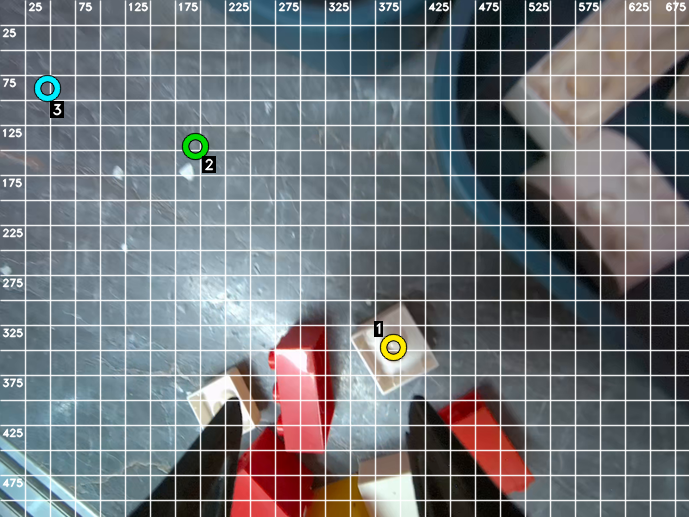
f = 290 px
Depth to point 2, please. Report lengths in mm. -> Roughly 161 mm from the viewpoint.
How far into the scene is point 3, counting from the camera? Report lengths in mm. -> I'd estimate 169 mm.
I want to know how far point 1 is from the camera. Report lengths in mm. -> 147 mm from the camera.
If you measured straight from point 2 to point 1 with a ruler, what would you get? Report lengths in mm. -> Somewhere around 151 mm.
